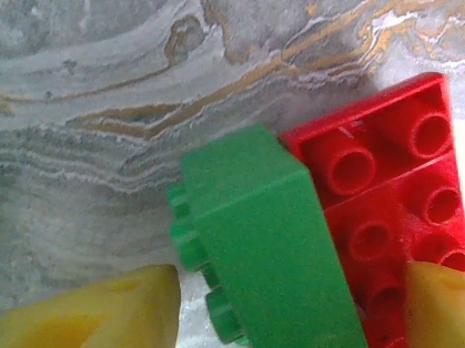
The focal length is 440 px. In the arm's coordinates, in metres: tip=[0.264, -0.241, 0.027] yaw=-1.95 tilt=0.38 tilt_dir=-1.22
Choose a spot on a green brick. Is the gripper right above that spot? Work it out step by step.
Green brick: pixel (250, 228)
Going straight down, the gripper lands at: (287, 288)
Gap right in the picture: about -0.012 m
Gap up in the picture: about 0.024 m
Picture right, in the arm's axes = (cos(yaw), sin(yaw)) = (cos(-1.95), sin(-1.95)) = (-0.370, -0.929)
Picture up, in the arm's axes = (-sin(yaw), cos(yaw)) = (0.929, -0.370)
Move = gap right * picture right + gap up * picture up = -0.012 * (-0.370, -0.929) + 0.024 * (0.929, -0.370) = (0.027, 0.002) m
New position = tip + move = (0.264, -0.241) + (0.027, 0.002) = (0.291, -0.239) m
Distance to move = sqrt(0.027^2 + 0.002^2) = 0.027 m
Lined up (within 0.02 m)? 0.027 >= 0.02, so no
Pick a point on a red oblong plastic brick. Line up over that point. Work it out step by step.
Red oblong plastic brick: pixel (388, 154)
Going straight down, the gripper lands at: (287, 288)
Gap right in the picture: about 0.018 m
Gap up in the picture: about 0.030 m
Picture right, in the arm's axes = (cos(yaw), sin(yaw)) = (cos(-1.95), sin(-1.95)) = (-0.370, -0.929)
Picture up, in the arm's axes = (-sin(yaw), cos(yaw)) = (0.929, -0.370)
Move = gap right * picture right + gap up * picture up = 0.018 * (-0.370, -0.929) + 0.030 * (0.929, -0.370) = (0.021, -0.028) m
New position = tip + move = (0.264, -0.241) + (0.021, -0.028) = (0.285, -0.269) m
Distance to move = sqrt(0.021^2 + (-0.028)^2) = 0.035 m
Lined up before moving (within 0.02 m)? 0.035 >= 0.02, so no
